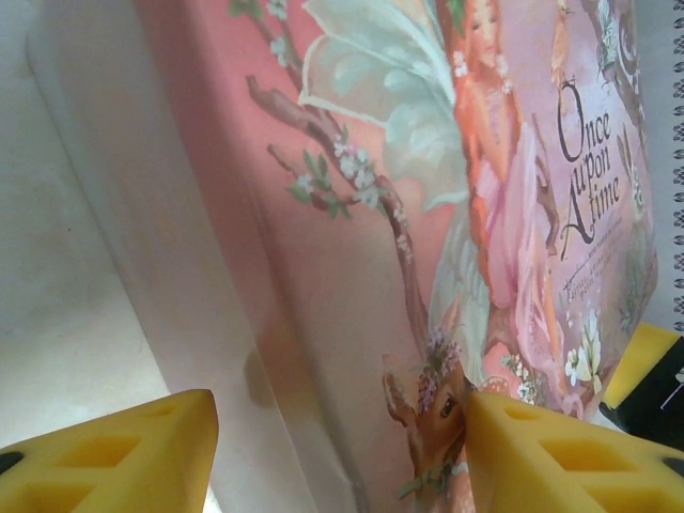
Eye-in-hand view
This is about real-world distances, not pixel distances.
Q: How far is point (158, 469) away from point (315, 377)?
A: Roughly 2.9 cm.
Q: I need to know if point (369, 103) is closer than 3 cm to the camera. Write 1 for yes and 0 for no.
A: 0
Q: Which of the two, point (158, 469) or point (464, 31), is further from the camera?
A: Point (464, 31).
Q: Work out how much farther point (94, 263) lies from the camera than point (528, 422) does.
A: Roughly 4.3 cm.
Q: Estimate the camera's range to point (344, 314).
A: Roughly 6.8 cm.
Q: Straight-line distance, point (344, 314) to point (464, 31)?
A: Roughly 7.1 cm.
